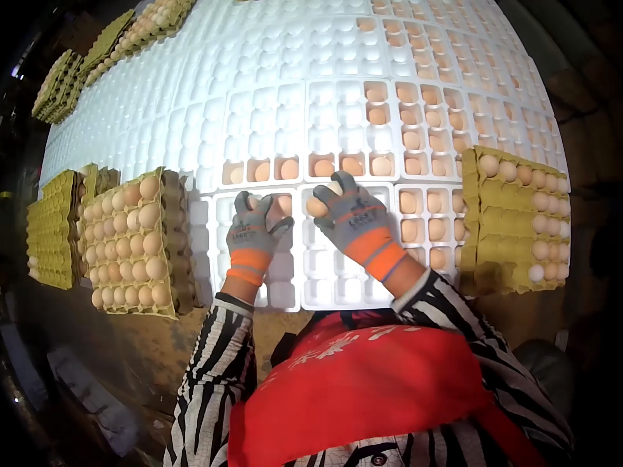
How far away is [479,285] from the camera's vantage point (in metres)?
0.335

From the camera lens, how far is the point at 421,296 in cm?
29.1

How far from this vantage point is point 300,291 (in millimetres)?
455

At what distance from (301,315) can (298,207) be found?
1048 millimetres

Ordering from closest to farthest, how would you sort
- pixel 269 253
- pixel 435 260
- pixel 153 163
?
pixel 269 253, pixel 435 260, pixel 153 163

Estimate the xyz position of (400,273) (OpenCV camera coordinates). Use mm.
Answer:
(119, 53, 304)

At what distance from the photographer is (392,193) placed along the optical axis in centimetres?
42.9

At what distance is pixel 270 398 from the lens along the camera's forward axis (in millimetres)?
217

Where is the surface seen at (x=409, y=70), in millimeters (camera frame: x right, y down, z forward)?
(218, -390, 434)

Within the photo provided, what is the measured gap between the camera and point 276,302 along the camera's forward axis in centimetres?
50.1

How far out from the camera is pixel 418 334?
0.786 feet

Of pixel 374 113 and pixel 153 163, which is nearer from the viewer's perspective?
pixel 374 113

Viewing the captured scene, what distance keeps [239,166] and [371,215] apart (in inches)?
12.14

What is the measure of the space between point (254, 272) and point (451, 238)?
0.374 m

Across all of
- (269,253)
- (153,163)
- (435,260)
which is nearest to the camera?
(269,253)

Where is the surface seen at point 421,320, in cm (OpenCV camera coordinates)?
(14.9, 12.0, 28.9)

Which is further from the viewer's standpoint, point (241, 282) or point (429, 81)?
point (429, 81)

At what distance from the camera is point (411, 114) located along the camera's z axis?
0.466 m

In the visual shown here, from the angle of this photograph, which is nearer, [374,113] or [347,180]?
[347,180]

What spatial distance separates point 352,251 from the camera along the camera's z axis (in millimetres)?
339

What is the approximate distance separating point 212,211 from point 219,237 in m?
0.057

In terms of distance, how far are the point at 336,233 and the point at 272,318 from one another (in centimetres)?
117.8

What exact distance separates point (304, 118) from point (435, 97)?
0.312 meters
